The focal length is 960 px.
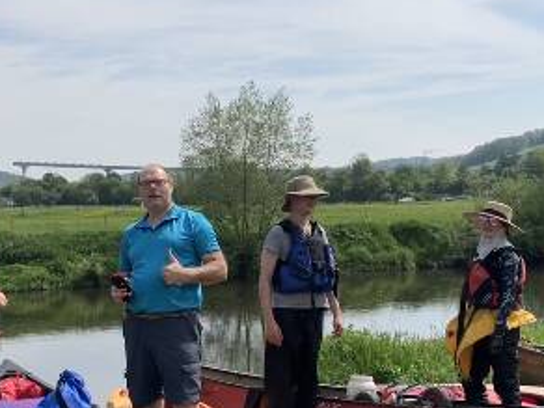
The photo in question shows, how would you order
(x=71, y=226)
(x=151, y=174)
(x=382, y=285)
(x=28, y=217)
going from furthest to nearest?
(x=28, y=217)
(x=71, y=226)
(x=382, y=285)
(x=151, y=174)

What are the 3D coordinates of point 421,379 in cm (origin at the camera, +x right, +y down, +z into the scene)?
(161, 188, 1021)

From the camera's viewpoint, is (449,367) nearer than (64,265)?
Yes

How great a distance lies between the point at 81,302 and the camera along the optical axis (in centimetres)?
2810

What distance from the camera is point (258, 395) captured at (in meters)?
7.19

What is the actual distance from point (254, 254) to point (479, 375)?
26.7 m

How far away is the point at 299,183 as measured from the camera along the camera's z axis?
642 centimetres

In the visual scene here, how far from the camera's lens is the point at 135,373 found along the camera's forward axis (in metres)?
5.42

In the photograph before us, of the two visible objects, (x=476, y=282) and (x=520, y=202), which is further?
(x=520, y=202)

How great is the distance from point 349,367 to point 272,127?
24318 mm

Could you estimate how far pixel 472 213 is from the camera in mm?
6509

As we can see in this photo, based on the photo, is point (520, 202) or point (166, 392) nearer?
point (166, 392)

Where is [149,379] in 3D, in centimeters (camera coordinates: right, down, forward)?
(-69, 100, 544)

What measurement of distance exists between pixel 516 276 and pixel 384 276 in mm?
27874

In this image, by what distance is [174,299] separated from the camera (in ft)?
17.3

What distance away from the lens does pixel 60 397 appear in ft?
21.0

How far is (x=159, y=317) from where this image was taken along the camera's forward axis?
5314 millimetres

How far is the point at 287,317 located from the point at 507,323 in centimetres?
146

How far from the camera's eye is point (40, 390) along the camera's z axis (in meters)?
7.65

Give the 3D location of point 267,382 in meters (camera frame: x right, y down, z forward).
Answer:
(-0.03, 1.26, 6.71)

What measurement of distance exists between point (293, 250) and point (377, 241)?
3095cm

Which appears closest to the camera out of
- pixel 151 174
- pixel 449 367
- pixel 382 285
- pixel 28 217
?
pixel 151 174

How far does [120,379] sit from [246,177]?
775 inches
